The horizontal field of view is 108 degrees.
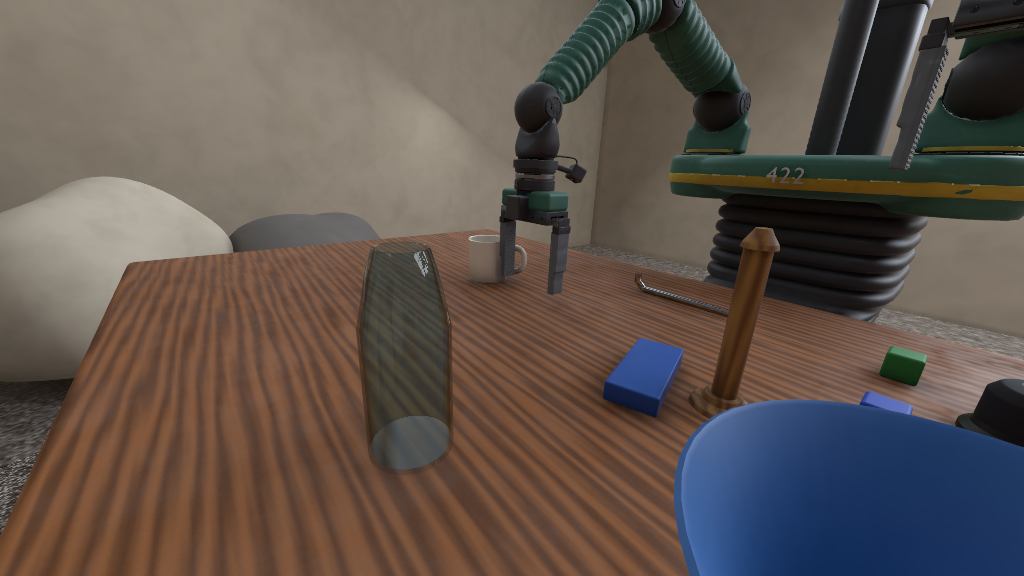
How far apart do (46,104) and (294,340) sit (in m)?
2.912

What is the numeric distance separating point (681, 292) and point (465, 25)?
11.932ft

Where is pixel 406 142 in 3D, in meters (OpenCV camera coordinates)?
(-0.925, -1.276, 3.290)

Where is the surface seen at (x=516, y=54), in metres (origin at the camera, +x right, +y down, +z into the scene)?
(0.045, -2.345, 3.768)

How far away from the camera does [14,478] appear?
120.4 cm

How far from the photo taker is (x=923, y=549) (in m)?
0.107

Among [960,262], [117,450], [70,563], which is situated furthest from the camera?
[960,262]

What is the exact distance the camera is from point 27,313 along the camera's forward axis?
1.317 m

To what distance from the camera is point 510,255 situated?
67.5 cm

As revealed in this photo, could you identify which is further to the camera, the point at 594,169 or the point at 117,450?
the point at 594,169

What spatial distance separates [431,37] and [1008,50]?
3509 millimetres

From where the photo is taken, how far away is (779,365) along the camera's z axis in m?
0.434

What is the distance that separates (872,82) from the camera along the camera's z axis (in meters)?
0.765

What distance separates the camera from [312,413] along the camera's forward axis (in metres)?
0.323

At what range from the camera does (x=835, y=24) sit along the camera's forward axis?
303.5cm

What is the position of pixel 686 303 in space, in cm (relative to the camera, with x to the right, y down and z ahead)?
(28.6, 2.5, 61.5)

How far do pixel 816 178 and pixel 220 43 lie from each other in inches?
127.40

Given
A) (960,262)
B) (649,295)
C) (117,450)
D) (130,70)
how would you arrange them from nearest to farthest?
(117,450), (649,295), (130,70), (960,262)

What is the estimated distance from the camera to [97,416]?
1.016 ft

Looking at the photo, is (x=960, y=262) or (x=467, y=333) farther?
(x=960, y=262)

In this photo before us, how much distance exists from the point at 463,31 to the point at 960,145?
11.974 ft

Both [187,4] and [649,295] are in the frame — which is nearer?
[649,295]

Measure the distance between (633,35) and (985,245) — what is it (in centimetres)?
375.1
